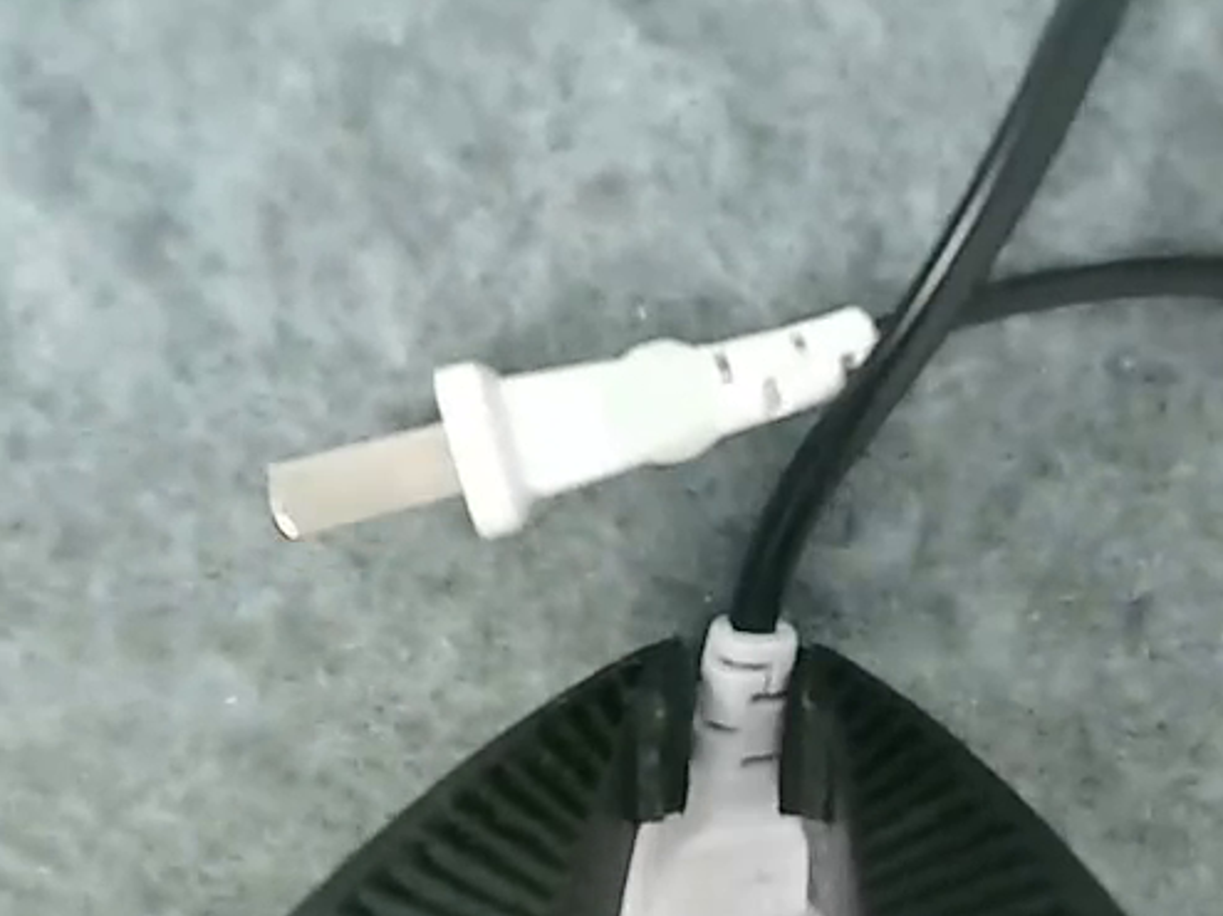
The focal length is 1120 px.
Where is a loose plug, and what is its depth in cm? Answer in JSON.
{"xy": [617, 402], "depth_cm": 9.5}
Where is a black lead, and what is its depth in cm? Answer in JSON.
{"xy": [951, 233], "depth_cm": 10.4}
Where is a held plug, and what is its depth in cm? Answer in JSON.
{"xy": [716, 862], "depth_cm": 12.1}
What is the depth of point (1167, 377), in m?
0.11
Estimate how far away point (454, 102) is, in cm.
9.8
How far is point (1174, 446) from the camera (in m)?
0.12
